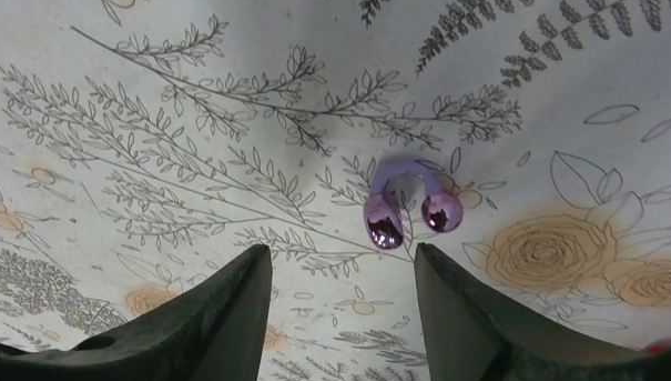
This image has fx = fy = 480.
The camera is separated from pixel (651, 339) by 18.4 cm.
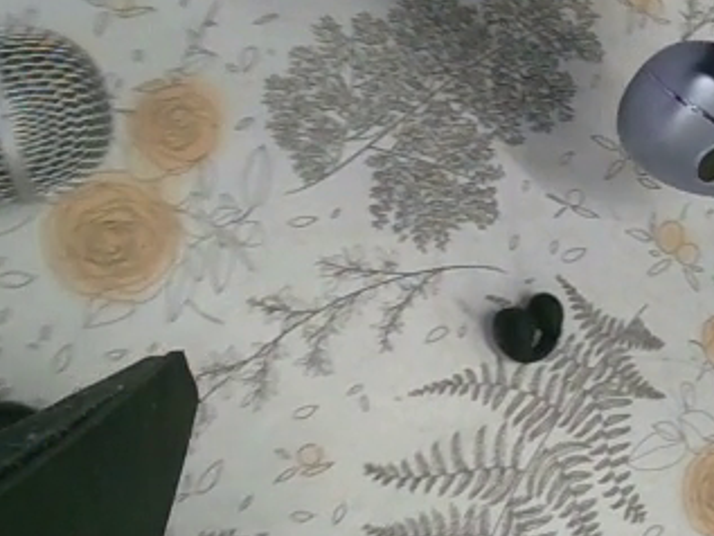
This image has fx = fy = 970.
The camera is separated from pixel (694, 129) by 28.1 cm.
